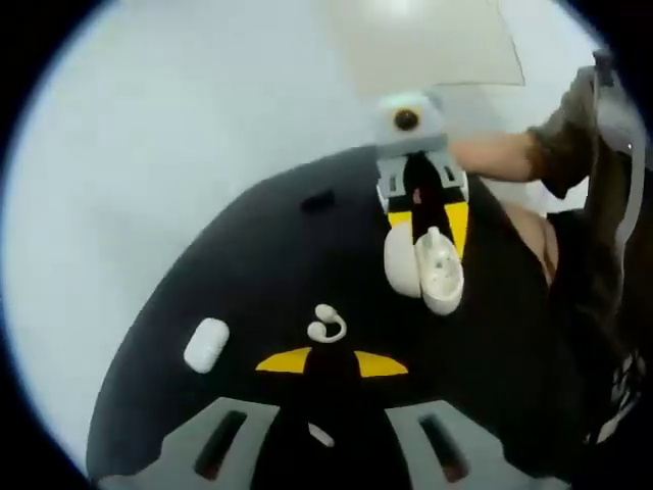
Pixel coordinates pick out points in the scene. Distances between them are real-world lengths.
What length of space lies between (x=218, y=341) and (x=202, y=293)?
5.49 inches

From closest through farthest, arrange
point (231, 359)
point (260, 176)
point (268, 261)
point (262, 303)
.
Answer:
1. point (231, 359)
2. point (262, 303)
3. point (268, 261)
4. point (260, 176)

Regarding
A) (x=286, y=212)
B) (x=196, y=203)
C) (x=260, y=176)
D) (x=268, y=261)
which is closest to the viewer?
(x=268, y=261)

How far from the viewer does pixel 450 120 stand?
1.711 feet

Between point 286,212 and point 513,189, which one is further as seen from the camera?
point 513,189

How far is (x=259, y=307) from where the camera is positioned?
8.14 inches

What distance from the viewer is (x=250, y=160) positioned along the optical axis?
0.760 metres

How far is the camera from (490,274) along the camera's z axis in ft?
0.447

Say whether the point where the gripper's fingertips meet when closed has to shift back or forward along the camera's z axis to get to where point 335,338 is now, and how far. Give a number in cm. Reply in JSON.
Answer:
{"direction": "forward", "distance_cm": 2.2}

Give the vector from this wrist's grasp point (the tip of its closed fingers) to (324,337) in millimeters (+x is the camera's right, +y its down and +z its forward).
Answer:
(-5, 13, 26)

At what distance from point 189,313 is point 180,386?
0.121 metres

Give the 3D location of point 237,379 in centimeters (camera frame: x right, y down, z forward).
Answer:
(-8.3, 10.7, 14.4)

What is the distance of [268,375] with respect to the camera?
7.5cm

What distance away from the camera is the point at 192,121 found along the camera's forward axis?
20.99 inches

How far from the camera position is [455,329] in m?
0.118

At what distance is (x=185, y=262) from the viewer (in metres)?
0.428

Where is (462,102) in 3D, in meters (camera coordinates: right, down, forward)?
(0.396, -0.463, 0.467)

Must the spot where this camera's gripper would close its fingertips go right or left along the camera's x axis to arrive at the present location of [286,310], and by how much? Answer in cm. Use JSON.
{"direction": "left", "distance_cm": 4.3}

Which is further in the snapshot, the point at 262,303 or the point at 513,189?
the point at 513,189

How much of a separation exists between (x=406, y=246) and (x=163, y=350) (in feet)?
1.059

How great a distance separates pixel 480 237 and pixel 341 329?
14.8cm

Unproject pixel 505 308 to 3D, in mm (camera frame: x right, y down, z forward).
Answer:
(116, 39, 110)

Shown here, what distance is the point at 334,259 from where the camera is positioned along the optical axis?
22.4 cm

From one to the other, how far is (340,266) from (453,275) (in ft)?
0.374

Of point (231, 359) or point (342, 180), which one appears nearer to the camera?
point (231, 359)

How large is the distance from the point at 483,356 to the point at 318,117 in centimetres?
73.6

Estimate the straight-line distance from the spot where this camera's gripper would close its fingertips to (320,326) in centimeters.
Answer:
3.4
